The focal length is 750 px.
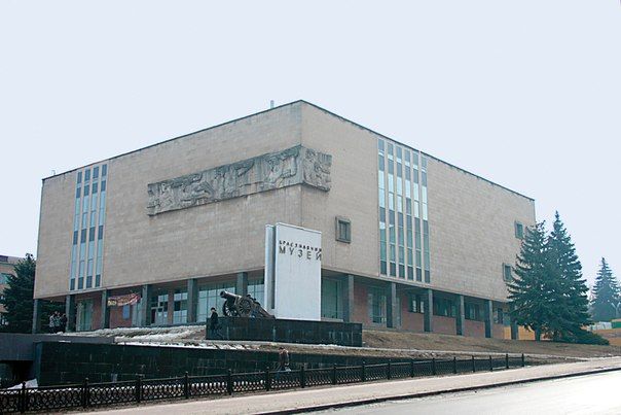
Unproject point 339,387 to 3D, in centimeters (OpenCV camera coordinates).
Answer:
(96, 591, 2469)

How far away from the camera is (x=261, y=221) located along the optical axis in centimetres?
5262

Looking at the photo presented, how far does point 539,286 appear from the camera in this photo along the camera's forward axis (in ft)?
190

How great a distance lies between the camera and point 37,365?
22.6 m

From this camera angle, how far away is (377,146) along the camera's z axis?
58531 millimetres

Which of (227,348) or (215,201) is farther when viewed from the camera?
(215,201)

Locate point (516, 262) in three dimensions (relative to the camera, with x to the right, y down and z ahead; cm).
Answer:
(2015, 533, 7344)

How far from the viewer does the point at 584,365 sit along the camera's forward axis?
34.7m

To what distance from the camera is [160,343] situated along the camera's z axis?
31594mm

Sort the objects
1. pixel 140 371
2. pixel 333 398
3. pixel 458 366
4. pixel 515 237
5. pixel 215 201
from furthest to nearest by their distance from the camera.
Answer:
pixel 515 237 → pixel 215 201 → pixel 458 366 → pixel 140 371 → pixel 333 398

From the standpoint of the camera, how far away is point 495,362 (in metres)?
33.6

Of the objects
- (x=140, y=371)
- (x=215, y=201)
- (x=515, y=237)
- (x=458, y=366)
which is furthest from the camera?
(x=515, y=237)

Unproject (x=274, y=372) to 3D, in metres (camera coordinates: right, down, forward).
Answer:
(-1.19, 5.35, 24.42)

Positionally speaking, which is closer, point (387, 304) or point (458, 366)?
point (458, 366)

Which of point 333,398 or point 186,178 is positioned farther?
point 186,178

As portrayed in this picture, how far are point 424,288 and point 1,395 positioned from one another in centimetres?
4720

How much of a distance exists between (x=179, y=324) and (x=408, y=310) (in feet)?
65.6

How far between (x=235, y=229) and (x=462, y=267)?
73.9ft

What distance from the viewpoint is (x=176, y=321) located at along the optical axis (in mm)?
60188

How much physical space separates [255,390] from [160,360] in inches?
141

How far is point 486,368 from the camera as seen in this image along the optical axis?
32.8 metres

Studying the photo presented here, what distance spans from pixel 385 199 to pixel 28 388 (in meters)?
42.2

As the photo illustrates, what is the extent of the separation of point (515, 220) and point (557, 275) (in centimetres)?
1885
